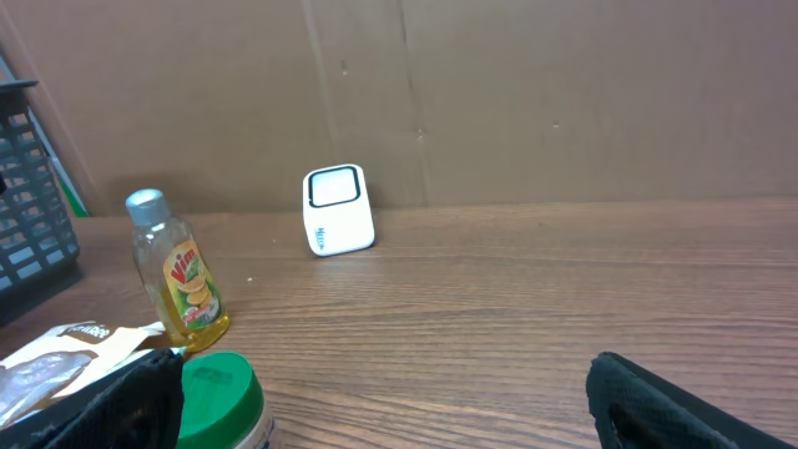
Operator: Which of the yellow liquid bottle @ (183, 281) or the green-lidded jar @ (215, 398) could the wrist camera touch with a longer straight move?
Robot: the yellow liquid bottle
Operator: After a quarter turn to the right, which edge would the yellow liquid bottle @ (183, 281) be closer to, the top or bottom?
Robot: top
